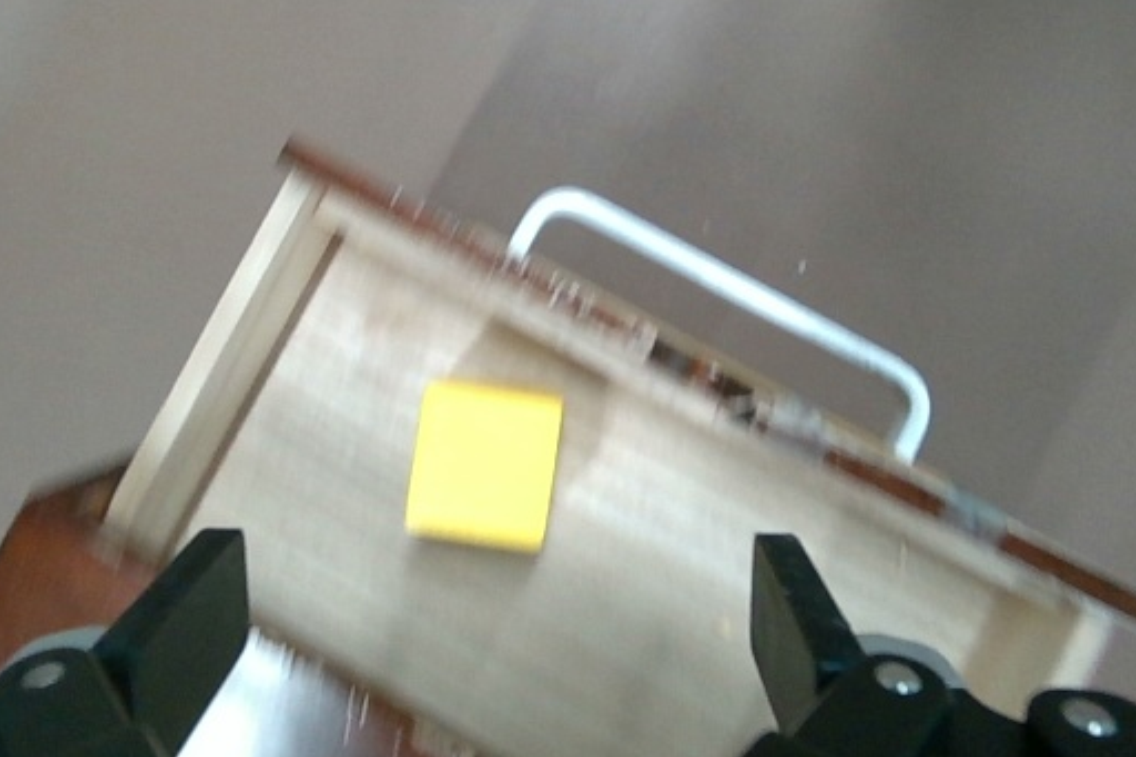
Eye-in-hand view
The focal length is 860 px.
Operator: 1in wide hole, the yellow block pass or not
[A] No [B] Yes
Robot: [A]
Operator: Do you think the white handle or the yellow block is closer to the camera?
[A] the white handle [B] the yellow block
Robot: [B]
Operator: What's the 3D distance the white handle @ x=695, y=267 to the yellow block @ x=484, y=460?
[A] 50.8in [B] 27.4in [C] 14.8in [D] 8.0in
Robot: [D]
